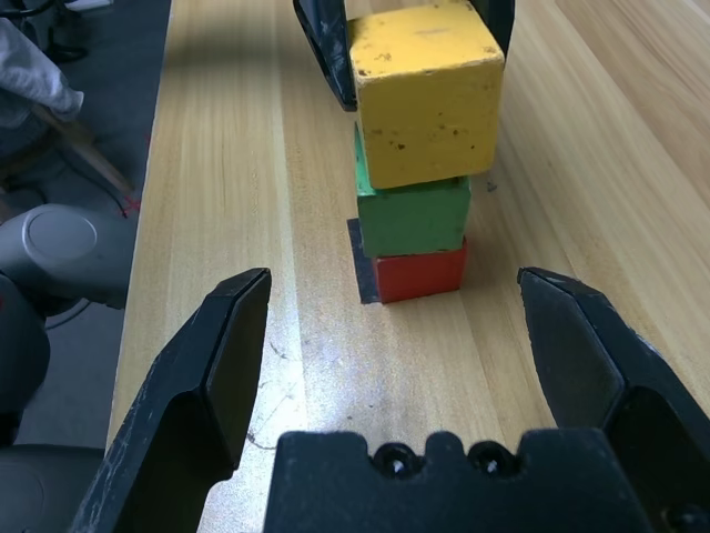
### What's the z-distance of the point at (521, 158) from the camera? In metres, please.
Roughly 0.253 metres

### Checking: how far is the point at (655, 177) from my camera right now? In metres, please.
Roughly 0.237 metres

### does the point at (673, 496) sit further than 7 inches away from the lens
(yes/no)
No

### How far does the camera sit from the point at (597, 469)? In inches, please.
Roughly 2.3 inches

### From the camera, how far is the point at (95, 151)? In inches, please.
Roughly 48.9 inches

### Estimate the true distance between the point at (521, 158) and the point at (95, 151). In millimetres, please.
Roughly 1316 millimetres

